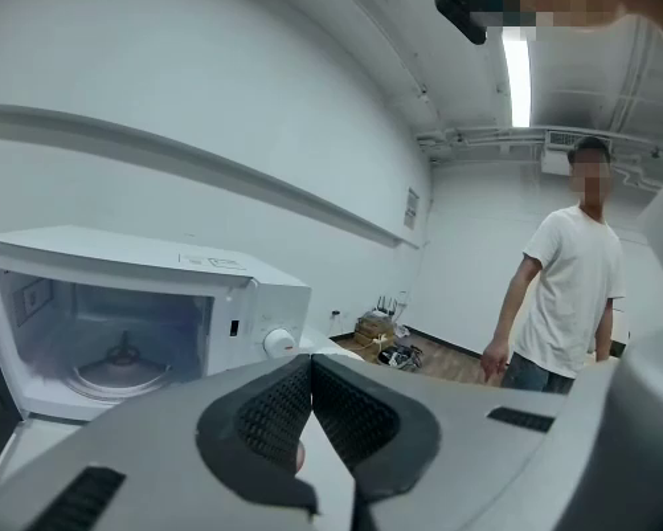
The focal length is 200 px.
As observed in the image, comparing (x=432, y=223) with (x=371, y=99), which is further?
(x=432, y=223)

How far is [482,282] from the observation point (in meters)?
2.66

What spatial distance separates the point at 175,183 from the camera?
3.052 ft

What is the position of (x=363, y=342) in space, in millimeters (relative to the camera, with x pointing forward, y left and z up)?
(2321, -389, -917)

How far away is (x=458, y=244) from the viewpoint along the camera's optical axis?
2918 mm

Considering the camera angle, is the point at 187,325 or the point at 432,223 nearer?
the point at 187,325

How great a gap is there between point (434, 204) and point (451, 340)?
7.299 feet

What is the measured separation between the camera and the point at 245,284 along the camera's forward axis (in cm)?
24.0

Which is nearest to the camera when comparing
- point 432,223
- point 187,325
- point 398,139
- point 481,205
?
point 187,325

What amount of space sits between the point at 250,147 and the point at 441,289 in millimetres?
3184

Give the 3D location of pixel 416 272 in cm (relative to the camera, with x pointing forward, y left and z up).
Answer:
(344.7, -149.8, -12.0)

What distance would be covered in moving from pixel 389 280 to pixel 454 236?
50.99 inches

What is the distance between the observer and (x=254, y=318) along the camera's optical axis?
0.743ft

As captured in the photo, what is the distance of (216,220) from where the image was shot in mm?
1164

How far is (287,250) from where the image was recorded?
5.326 feet

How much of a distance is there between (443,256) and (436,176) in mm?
1402

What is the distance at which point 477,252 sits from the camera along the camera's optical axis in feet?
8.97
